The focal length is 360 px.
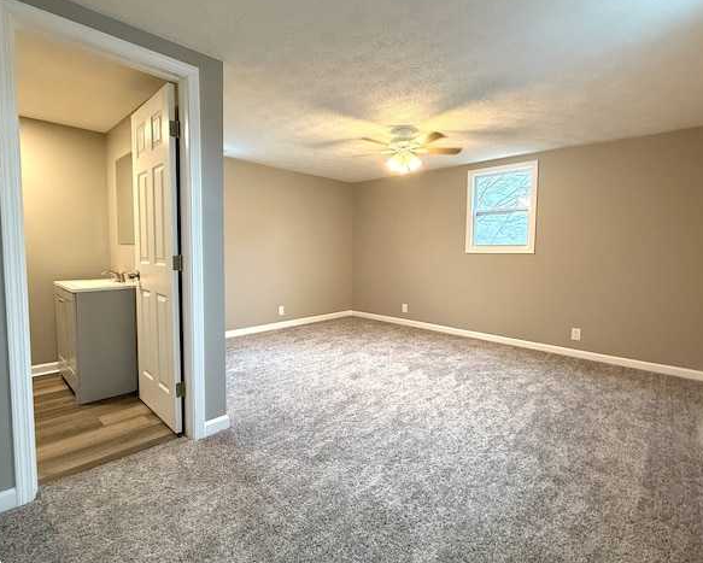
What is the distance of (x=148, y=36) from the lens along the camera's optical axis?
1.98 meters

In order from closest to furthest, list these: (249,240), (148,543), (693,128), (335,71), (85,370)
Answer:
1. (148,543)
2. (335,71)
3. (85,370)
4. (693,128)
5. (249,240)

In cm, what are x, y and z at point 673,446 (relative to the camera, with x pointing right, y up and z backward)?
(204, -105, -231)

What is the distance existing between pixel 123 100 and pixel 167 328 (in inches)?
73.1

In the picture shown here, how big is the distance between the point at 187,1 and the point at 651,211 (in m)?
4.35

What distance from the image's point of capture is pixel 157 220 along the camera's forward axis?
2.43m

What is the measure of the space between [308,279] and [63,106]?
12.1 ft

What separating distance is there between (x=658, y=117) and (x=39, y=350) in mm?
5964

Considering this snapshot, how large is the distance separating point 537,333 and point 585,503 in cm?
298

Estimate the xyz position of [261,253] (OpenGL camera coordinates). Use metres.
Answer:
(-1.32, 0.41, -5.26)

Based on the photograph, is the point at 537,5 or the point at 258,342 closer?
the point at 537,5

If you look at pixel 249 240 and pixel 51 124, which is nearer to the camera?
pixel 51 124

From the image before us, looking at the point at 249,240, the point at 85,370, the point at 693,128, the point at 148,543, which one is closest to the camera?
the point at 148,543

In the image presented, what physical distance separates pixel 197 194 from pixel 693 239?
14.5 ft

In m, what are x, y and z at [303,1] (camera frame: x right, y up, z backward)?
(-0.23, 1.33, -1.69)

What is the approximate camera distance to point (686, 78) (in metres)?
2.40

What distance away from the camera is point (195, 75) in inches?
84.8

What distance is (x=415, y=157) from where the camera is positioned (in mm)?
3672

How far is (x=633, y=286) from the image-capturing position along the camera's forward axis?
3800mm

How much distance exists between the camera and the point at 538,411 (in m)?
2.80

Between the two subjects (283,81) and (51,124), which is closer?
(283,81)

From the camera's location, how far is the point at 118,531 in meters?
1.57

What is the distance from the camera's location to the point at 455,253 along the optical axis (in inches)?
204
